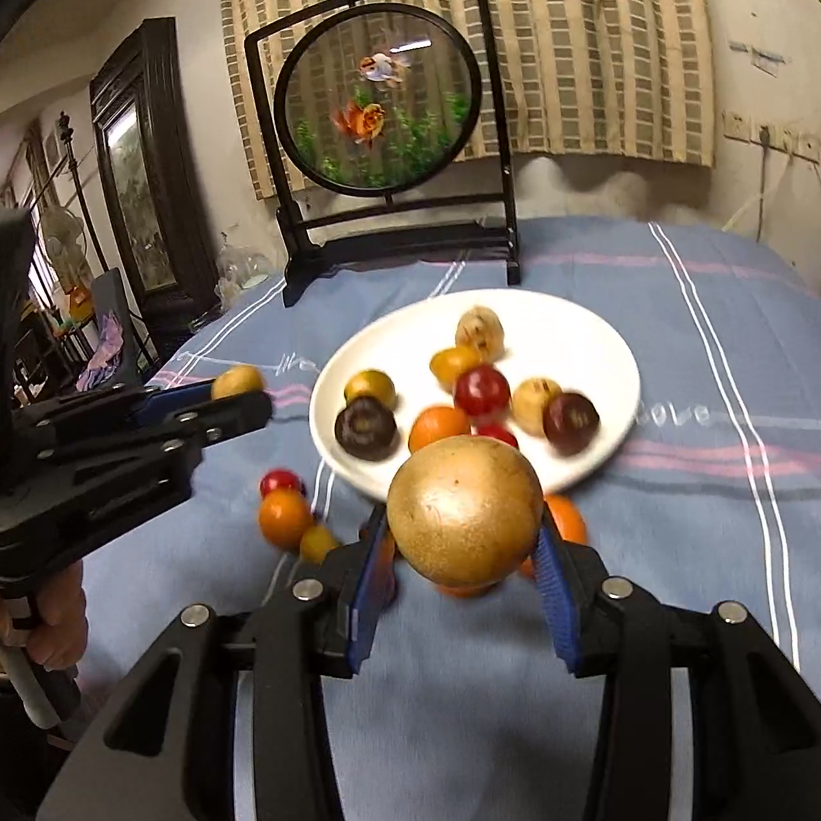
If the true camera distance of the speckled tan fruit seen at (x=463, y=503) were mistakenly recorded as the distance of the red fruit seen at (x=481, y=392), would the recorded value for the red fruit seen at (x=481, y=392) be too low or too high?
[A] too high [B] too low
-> B
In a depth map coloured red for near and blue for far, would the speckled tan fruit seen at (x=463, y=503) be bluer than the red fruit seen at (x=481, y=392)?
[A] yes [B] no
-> B
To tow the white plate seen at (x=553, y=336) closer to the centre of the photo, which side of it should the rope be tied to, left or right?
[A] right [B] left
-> B
